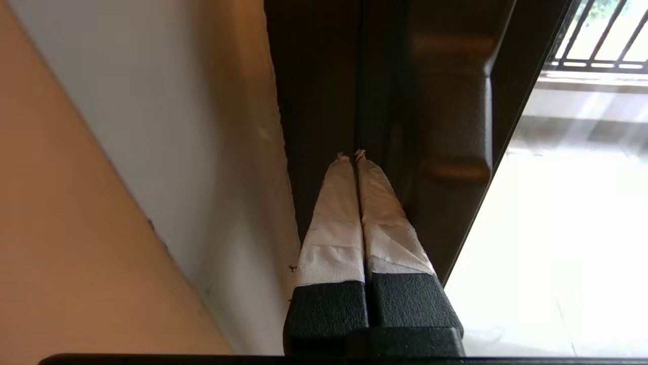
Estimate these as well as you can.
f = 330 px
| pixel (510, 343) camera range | 1.08 m |
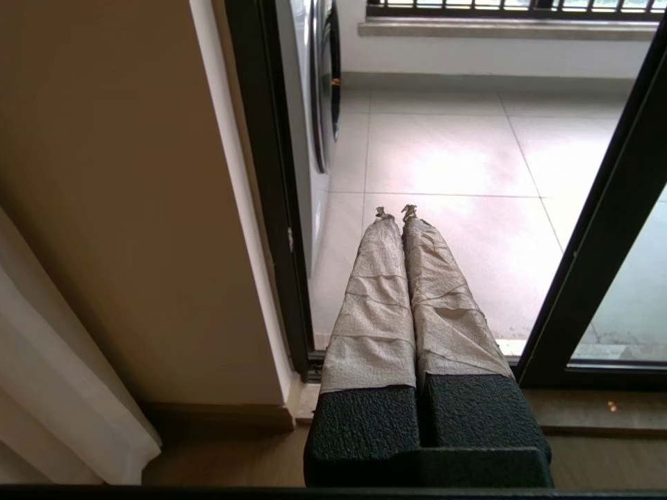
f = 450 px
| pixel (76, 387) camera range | 0.69 m |
